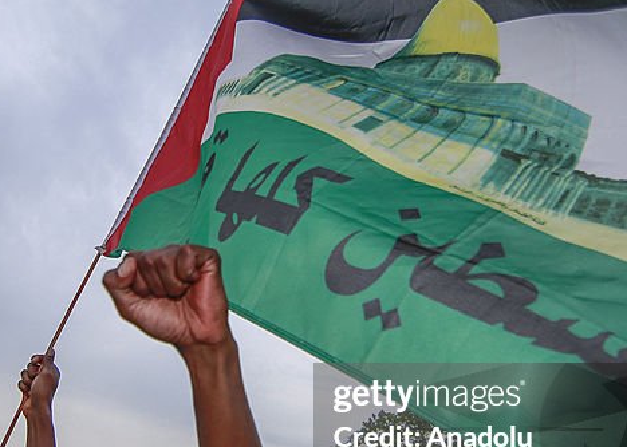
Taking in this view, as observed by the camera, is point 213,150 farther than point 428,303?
Yes

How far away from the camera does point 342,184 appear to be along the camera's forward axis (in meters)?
2.75

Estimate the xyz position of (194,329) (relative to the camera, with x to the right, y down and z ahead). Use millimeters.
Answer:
(-262, 235, 1559)

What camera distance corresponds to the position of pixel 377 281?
239 centimetres

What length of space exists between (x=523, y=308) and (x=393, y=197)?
26.1 inches

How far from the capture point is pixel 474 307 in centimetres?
220

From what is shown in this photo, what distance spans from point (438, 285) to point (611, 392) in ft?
1.91

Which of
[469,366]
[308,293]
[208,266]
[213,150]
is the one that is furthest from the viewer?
[213,150]

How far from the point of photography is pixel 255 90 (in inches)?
132

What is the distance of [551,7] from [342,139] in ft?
2.74

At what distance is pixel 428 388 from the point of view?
2.06 m

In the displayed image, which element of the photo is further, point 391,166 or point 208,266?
point 391,166

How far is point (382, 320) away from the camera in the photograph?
2.28 metres

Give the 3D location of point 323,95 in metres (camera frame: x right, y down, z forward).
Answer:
(0.03, -0.54, 3.17)

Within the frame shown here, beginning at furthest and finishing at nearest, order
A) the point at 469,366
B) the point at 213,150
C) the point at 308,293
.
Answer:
the point at 213,150, the point at 308,293, the point at 469,366

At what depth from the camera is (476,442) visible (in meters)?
1.81

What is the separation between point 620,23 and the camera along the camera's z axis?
2.51m

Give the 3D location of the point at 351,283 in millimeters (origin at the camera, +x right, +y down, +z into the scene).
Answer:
(115, 199, 2431)

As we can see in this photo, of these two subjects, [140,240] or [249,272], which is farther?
[140,240]

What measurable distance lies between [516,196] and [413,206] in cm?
33

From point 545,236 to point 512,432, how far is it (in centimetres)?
67

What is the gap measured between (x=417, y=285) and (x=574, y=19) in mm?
1067

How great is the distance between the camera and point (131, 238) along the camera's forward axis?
10.7ft
